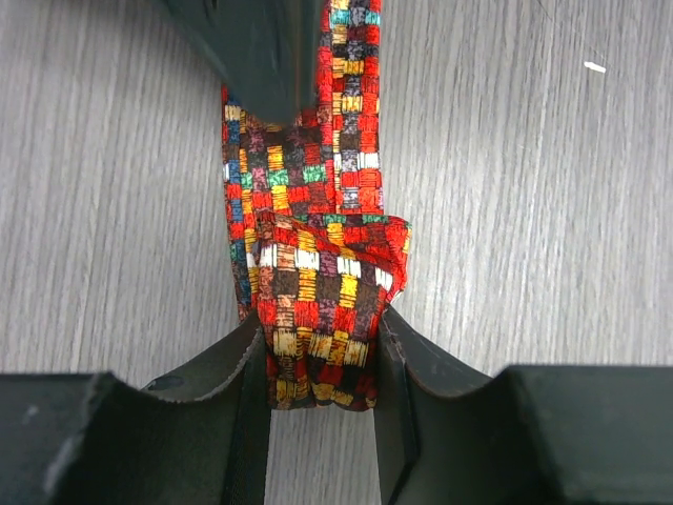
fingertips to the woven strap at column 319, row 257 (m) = 0.035
